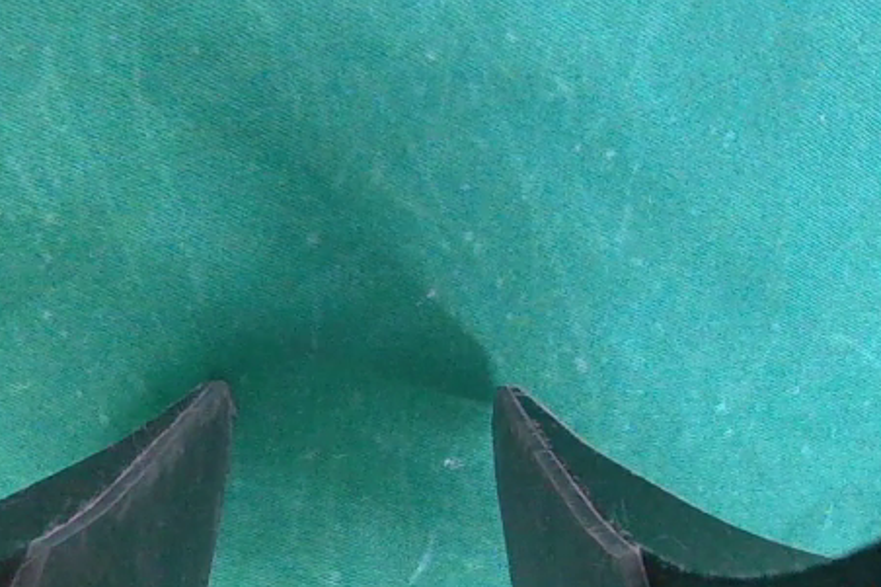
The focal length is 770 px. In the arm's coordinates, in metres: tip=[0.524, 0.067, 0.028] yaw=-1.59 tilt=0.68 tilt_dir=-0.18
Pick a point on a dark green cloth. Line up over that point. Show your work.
Dark green cloth: pixel (369, 125)
Spot straight below the gripper: (356, 391)
Offset right in the image ≈ 0.003 m
Offset up in the image ≈ 0.053 m
Image right, in the arm's axes = (cos(yaw), sin(yaw)) = (cos(-1.59), sin(-1.59)) = (-0.019, -1.000)
Image up, in the arm's axes = (-sin(yaw), cos(yaw)) = (1.000, -0.019)
Move = offset right · image right + offset up · image up = 0.003 · (-0.019, -1.000) + 0.053 · (1.000, -0.019) = (0.053, -0.004) m
New position = tip + move = (0.524, 0.067) + (0.053, -0.004) = (0.577, 0.063) m
Length of the move = √(0.053² + (-0.004)²) = 0.053 m
Lined up to begin with (within 0.02 m)? 0.053 ≥ 0.02, so no
